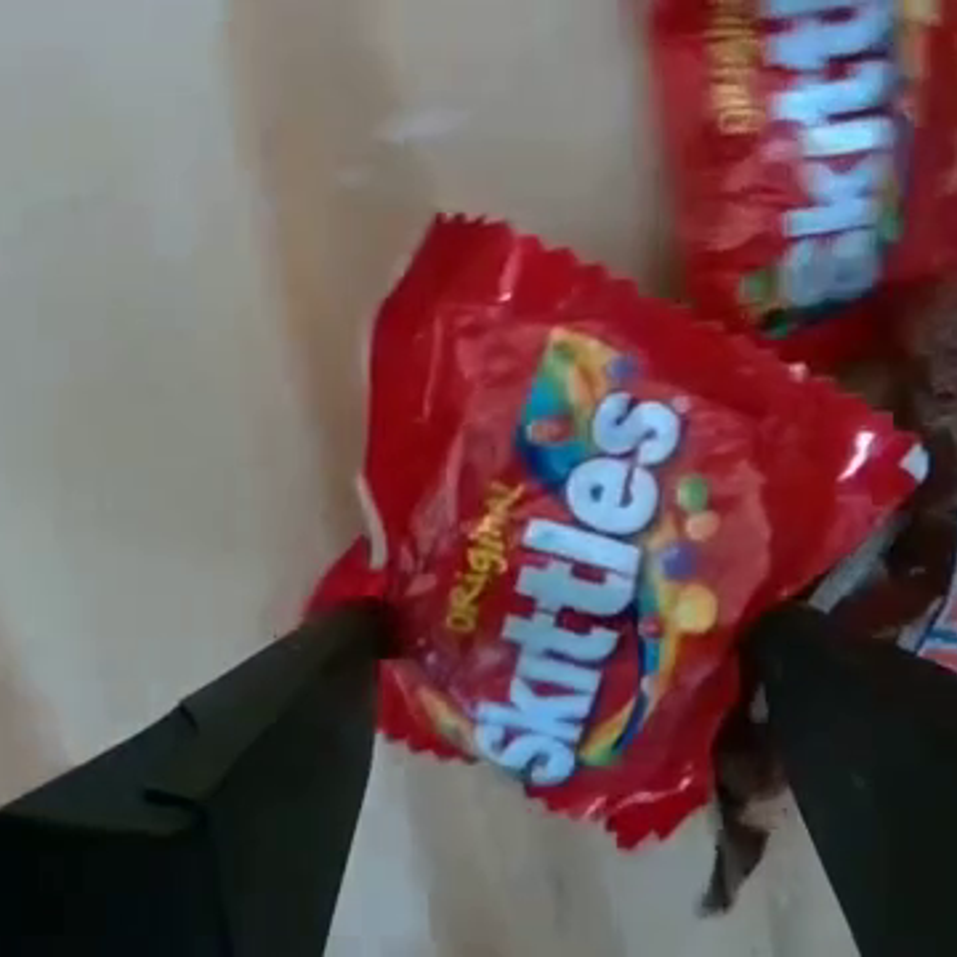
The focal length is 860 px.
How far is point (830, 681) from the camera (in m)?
0.088
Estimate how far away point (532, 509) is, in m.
0.097
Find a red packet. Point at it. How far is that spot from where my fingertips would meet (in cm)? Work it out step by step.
Where the fingertips would meet: at (576, 637), depth ≈ 11.0 cm
Red packet: at (628, 479), depth ≈ 9.7 cm
Forward = object depth - fingertip depth = 9.7 - 11.0 = -1.3 cm
Right of the fingertips ≈ 0.5 cm
Down from the fingertips ≈ -2.0 cm
Straight-line distance = √(forward² + right² + down²) = √((-1.3)² + 0.5² + (-2.0)²) = 2.4 cm
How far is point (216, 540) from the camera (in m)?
0.113
